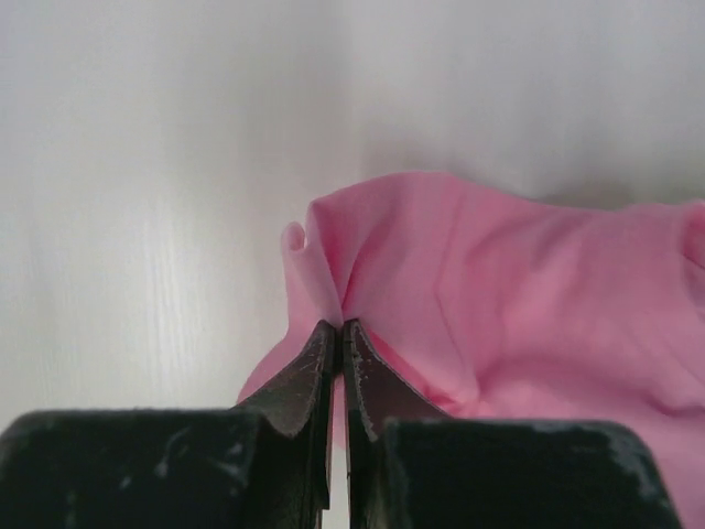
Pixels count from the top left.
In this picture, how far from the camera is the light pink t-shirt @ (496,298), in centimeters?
The depth is 22.0 cm.
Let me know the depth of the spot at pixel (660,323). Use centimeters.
Maybe 20.8 cm.
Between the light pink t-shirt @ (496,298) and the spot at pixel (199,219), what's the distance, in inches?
It comes to 7.4 in.
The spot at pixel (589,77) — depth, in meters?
0.235 m or so.
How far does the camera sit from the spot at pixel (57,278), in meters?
Close to 0.301 m.
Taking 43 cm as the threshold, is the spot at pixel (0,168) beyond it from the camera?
no
